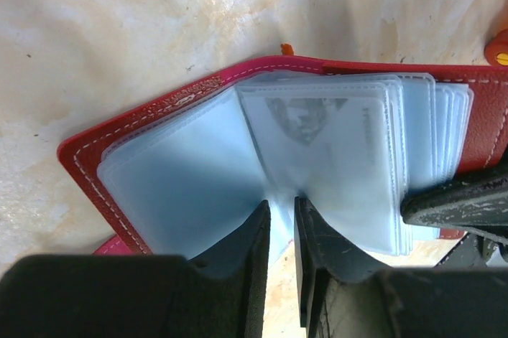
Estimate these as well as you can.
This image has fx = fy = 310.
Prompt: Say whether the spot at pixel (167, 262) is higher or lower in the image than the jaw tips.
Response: lower

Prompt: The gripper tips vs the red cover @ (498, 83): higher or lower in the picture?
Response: lower

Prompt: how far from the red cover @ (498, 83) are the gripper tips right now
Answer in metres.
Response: 0.096m

